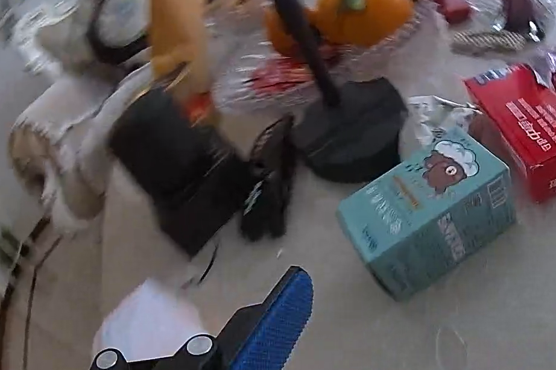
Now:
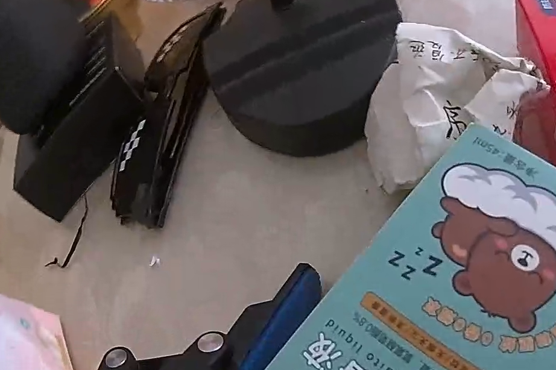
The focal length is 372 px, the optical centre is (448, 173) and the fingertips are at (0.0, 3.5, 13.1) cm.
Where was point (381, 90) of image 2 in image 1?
[399, 131]
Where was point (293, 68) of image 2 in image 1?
[351, 136]
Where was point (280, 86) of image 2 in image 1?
[346, 146]
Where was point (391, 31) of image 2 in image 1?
[400, 107]
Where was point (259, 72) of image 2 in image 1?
[332, 142]
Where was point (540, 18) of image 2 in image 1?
[479, 88]
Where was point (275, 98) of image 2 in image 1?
[345, 152]
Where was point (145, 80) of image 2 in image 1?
[251, 161]
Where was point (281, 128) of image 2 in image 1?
[352, 165]
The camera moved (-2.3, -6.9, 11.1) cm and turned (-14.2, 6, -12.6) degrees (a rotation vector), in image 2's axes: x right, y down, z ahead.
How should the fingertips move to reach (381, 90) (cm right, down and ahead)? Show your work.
In image 1: (399, 131)
Lens distortion: small
Without the rotation = (399, 131) rotated by (14.2, -6, 12.6) degrees = (376, 16)
Shift in y = 16 - 90 = -74 px
Pixels from centre = 16 - 173 = -157 px
Depth = (focal length * move down - pixels from centre * move ahead) / shift = (372 * (-6.9) - (-157) * 11.1) / (-74) = (-2566.8 - (-1742.7)) / (-74) = -824.1 / (-74) = 11.1 cm
Right of the camera = (x - centre x) * depth / focal length = (381 - 448) * 11.1 / 372 = -2.0 cm
Down from the camera = (y - centre y) * depth / focal length = (90 - 173) * 11.1 / 372 = -2.5 cm
From the fingertips = (right, down, depth) - fingertips = (-2.0, -2.5, 11.1) - (0.0, 3.5, 13.1) = (-2.0, -6.0, -2.0) cm
Between the fingers? no
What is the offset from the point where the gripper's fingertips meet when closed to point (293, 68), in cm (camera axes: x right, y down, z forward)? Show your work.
In image 1: (351, 136)
Lens distortion: too large to triangulate
Depth by eye: about 13.9 cm
Right of the camera: about -6.4 cm
Down from the camera: about -4.3 cm
From the fingertips = (right, down, depth) - fingertips = (-6.4, -4.3, 13.9) - (0.0, 3.5, 13.1) = (-6.4, -7.8, 0.8) cm
Between the fingers? no
